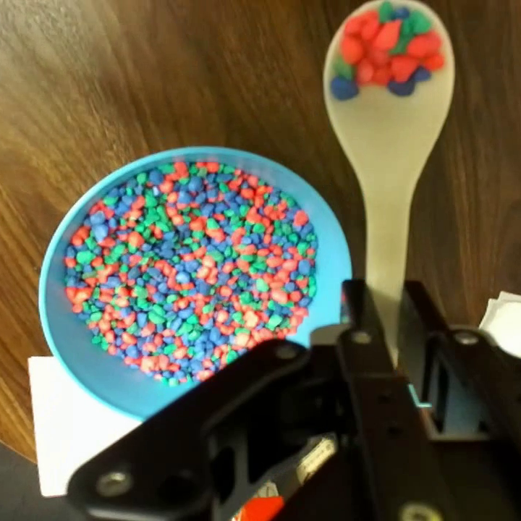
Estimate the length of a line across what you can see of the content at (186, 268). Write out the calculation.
Real span ≈ 14.5 cm
Edges: (85, 322), (300, 209)
Apparent span = sqrt((300 - 85)^2 + (322 - 209)^2) = 243 px
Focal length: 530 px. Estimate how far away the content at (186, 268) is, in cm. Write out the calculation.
Depth = focal length * real span / apparent span = 530 * 14.5 / 243 = 31.6 cm
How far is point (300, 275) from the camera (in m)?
0.340
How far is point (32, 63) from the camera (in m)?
0.293
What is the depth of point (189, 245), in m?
0.326
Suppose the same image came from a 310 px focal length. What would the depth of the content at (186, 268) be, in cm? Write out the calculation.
Depth = focal length * real span / apparent span = 310 * 14.5 / 243 = 18.5 cm
